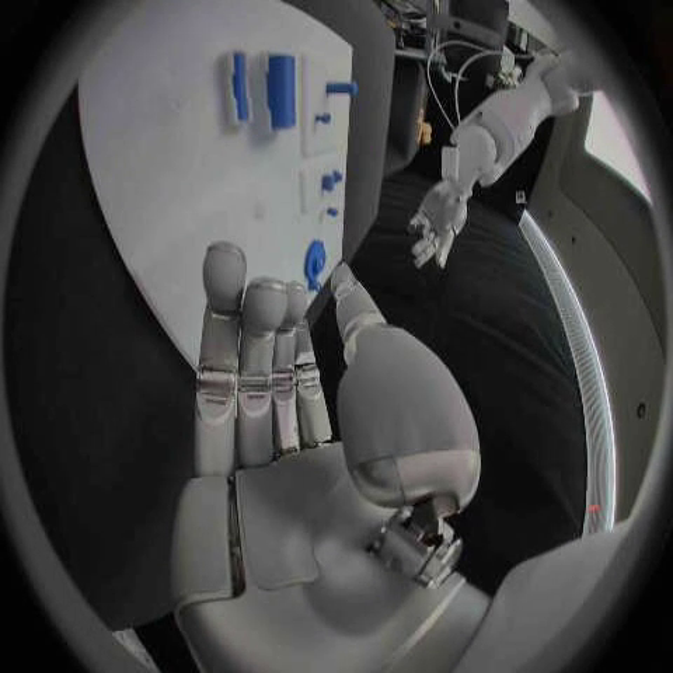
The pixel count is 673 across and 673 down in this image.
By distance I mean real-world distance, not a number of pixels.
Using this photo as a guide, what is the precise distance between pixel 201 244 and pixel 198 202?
3.0 cm

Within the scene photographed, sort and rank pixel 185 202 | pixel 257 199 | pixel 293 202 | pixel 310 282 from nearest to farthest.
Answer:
1. pixel 185 202
2. pixel 257 199
3. pixel 293 202
4. pixel 310 282

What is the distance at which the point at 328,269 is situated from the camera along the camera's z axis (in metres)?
0.410

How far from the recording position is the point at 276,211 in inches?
8.07

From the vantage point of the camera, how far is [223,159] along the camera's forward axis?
0.390ft

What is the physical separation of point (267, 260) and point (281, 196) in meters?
0.066

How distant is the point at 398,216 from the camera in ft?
4.654

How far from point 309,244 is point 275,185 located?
0.390 feet

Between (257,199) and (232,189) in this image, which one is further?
(257,199)

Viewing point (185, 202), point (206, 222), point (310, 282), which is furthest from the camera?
point (310, 282)

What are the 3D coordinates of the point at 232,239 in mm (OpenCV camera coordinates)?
(-97, -77, 163)

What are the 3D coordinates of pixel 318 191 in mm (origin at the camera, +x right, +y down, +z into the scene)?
(-18, -184, 266)

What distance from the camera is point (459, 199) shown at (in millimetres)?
275

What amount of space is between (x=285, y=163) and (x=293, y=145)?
2.3 centimetres

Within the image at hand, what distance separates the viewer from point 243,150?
131 millimetres

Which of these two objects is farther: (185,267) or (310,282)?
(310,282)

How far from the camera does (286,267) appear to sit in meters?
0.265

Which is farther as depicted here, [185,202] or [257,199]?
[257,199]

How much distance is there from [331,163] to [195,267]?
255mm

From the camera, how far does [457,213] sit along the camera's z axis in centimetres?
27.3

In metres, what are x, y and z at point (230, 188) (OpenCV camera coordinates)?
(-0.092, -0.109, 0.139)

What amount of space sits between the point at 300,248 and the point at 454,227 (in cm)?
28.2

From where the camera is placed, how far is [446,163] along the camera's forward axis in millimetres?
242
